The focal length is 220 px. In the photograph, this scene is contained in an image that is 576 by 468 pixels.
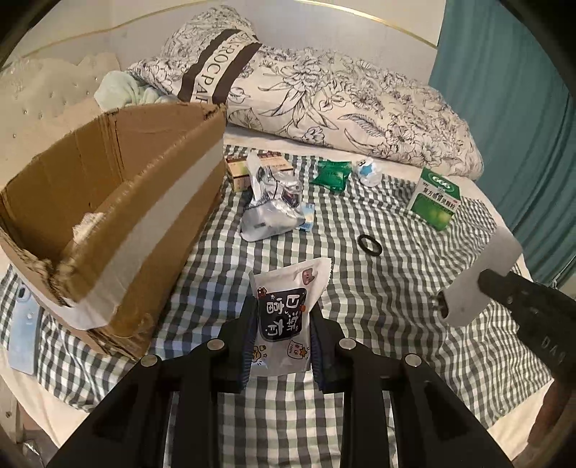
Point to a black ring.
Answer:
(370, 245)

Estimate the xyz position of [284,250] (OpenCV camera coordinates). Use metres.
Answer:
(0.006, 0.005, 0.277)

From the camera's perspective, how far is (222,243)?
269mm

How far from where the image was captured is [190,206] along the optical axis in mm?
205

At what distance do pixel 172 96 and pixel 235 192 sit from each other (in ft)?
1.177

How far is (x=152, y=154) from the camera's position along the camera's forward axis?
0.968ft

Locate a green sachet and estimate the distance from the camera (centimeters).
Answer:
[333, 175], 37.9 centimeters

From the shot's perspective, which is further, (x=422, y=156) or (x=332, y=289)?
(x=422, y=156)

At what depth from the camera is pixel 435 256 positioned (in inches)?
12.24

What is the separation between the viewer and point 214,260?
0.831ft

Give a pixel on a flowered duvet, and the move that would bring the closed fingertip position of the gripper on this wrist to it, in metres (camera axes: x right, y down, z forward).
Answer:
(324,104), offset (0.106, -0.365, 0.304)

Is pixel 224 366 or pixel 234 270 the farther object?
pixel 234 270

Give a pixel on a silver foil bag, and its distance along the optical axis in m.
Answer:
(270,205), 0.241 m

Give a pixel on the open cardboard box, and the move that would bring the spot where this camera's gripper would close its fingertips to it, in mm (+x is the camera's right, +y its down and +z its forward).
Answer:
[119,216], offset (-91, -52, -29)

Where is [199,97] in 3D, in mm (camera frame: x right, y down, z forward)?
(-188, -349, 409)

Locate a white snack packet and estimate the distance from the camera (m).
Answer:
(284, 317), 0.105 m

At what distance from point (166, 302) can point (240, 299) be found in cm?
8.2

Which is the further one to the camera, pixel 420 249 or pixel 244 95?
pixel 244 95

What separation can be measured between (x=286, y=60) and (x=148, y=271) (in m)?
0.568

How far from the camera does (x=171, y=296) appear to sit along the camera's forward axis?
0.218m

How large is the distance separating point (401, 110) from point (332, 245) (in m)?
0.522

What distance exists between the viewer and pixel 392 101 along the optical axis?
0.502 m

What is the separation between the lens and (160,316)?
0.654 ft
